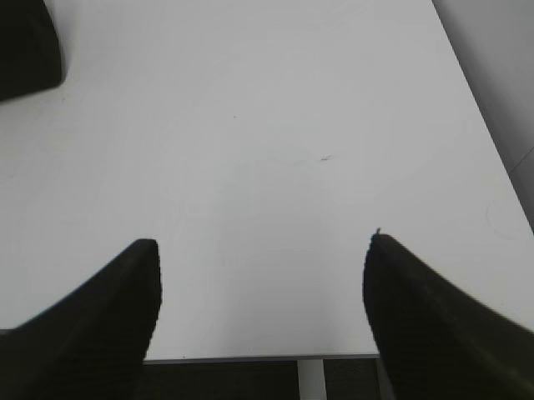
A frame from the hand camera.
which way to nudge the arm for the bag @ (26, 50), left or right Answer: left
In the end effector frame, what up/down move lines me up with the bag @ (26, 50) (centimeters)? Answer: up by 2.9 cm
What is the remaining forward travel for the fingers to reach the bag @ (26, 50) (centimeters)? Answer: 30.4 cm
